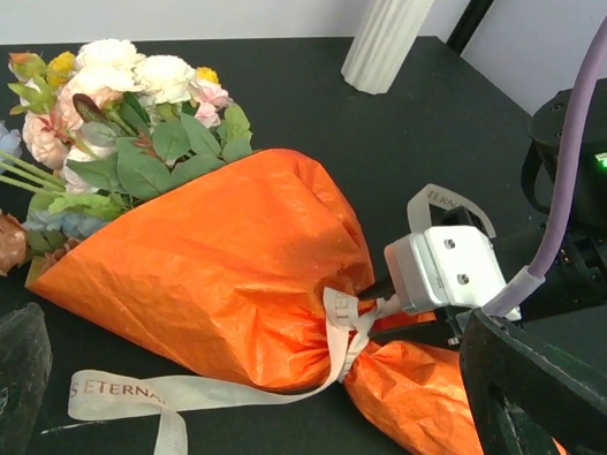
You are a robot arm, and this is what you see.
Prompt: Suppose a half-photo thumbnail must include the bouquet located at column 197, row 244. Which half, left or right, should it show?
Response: left

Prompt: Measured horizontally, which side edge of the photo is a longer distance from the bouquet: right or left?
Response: right

